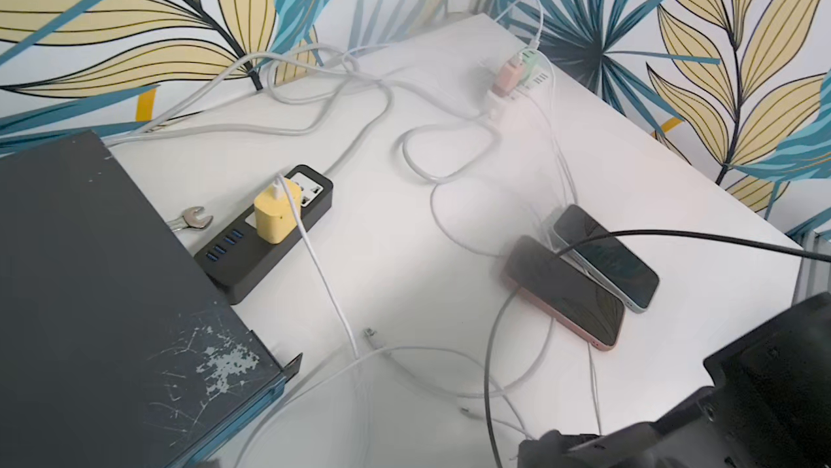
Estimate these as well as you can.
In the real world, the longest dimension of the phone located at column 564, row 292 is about 5.8 inches.
